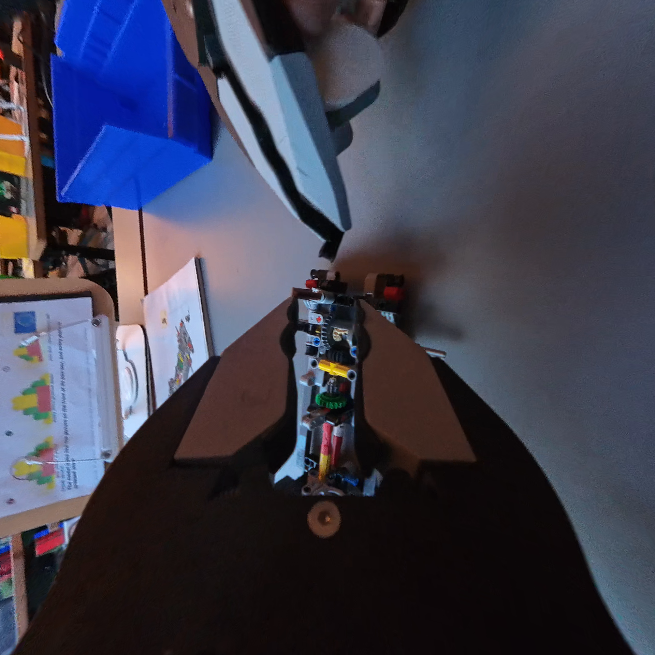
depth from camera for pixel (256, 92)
4.5 in
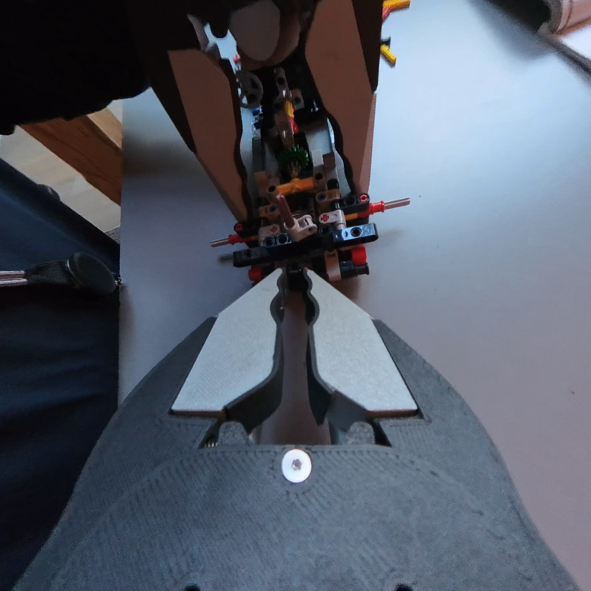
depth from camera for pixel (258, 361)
3.1 in
